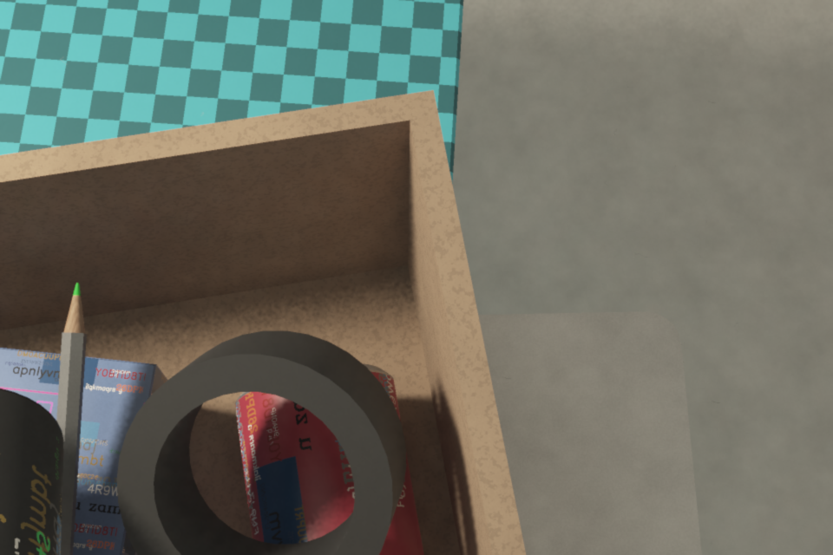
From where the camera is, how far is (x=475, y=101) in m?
1.343

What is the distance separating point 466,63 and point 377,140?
2.934 ft

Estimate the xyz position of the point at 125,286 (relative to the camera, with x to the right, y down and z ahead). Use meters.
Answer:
(-0.140, 0.004, 0.589)

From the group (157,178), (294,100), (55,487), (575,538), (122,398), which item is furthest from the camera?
(294,100)

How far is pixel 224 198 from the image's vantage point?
20.14 inches

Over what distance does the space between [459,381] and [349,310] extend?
0.190 metres

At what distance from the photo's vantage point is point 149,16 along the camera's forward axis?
0.680 m

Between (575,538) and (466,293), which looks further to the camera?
(575,538)

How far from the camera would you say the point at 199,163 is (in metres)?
0.476

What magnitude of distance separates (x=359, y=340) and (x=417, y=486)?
7.9 cm

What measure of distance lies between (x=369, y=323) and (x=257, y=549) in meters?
0.154

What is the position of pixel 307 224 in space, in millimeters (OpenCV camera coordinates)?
(-49, -24, 554)

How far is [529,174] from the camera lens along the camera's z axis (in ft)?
4.315

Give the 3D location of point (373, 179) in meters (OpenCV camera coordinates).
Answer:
(-0.018, -0.042, 0.520)

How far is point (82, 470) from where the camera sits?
0.517 metres

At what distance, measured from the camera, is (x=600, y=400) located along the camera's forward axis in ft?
2.007

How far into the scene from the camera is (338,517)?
515 millimetres

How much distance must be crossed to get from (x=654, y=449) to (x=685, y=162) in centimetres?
76.7

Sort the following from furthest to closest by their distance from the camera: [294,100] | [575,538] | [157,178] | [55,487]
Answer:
[294,100], [575,538], [157,178], [55,487]

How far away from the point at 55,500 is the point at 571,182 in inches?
36.87

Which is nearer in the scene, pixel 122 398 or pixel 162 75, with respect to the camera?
pixel 122 398

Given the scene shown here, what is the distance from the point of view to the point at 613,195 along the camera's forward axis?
1.308m
